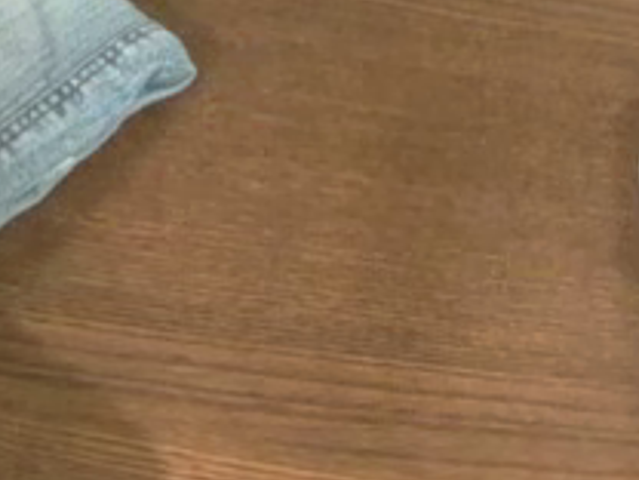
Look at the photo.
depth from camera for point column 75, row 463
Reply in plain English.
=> Seen from the camera, point column 75, row 463 lies at a depth of 31.2 cm.
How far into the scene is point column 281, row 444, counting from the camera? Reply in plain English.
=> The camera's distance to point column 281, row 444 comes out to 31.7 cm.
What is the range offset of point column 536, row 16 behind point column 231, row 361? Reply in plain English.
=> Point column 536, row 16 sits deeper in the scene than point column 231, row 361, by 5.9 cm.
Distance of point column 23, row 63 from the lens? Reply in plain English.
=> In this image, the depth of point column 23, row 63 is roughly 32.9 cm.
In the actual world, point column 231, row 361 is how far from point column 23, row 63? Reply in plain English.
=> Taking depth into account, point column 231, row 361 and point column 23, row 63 are 12.2 cm apart.
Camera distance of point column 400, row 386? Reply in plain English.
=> The image puts point column 400, row 386 at a depth of 32.7 cm.
